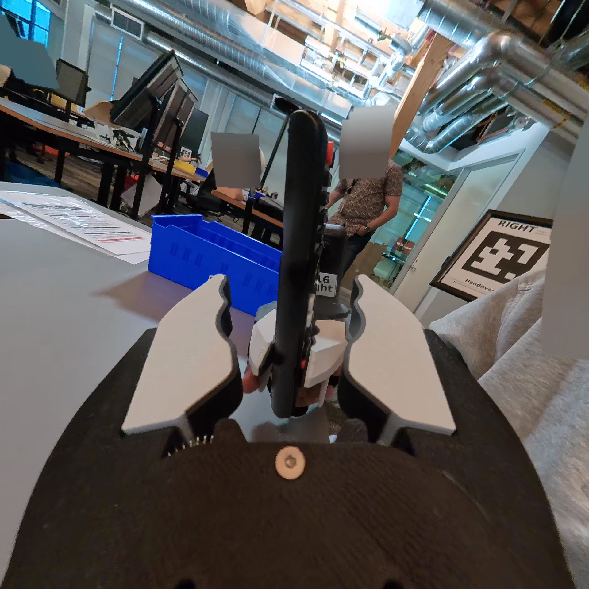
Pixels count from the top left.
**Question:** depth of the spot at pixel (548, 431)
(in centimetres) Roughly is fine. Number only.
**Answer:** 21

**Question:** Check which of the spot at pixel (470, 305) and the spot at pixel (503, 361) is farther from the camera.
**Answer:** spot at pixel (470, 305)

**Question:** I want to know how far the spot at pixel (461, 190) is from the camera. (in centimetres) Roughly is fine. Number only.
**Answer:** 345

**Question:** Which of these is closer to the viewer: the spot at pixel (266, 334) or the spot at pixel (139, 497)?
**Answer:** spot at pixel (139, 497)

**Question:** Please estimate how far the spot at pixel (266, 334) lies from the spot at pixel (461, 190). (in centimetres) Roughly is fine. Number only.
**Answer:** 429

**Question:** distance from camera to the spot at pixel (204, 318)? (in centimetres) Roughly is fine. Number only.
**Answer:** 9

